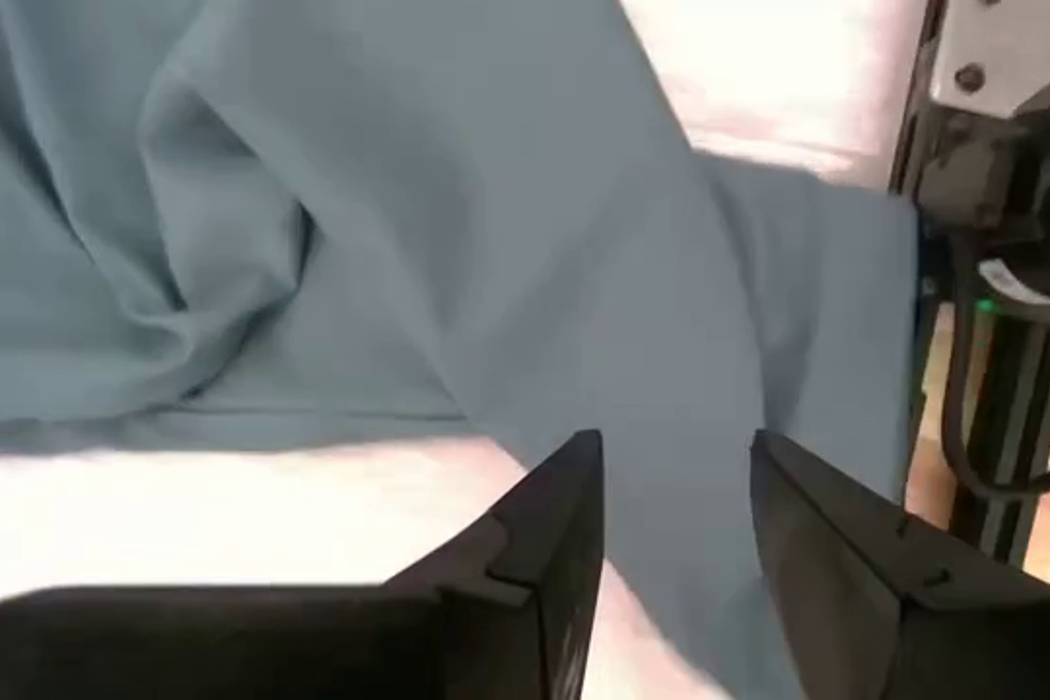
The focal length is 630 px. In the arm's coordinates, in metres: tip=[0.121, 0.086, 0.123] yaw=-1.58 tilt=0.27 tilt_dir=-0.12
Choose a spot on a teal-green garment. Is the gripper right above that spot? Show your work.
Teal-green garment: pixel (368, 224)
Where the gripper would land: (633, 373)
Offset right in the picture ≈ -0.095 m
Offset up in the picture ≈ 0.053 m
Picture right, in the arm's axes = (cos(yaw), sin(yaw)) = (cos(-1.58), sin(-1.58)) = (-0.009, -1.000)
Picture up, in the arm's axes = (-sin(yaw), cos(yaw)) = (1.000, -0.009)
Move = offset right × picture right + offset up × picture up = -0.095 × (-0.009, -1.000) + 0.053 × (1.000, -0.009) = (0.054, 0.095) m
Goal = tip + move = (0.121, 0.086) + (0.054, 0.095) = (0.175, 0.181) m
Distance to move = √(0.054² + 0.095²) = 0.109 m
Lined up (within 0.02 m)? 0.109 ≥ 0.02, so no
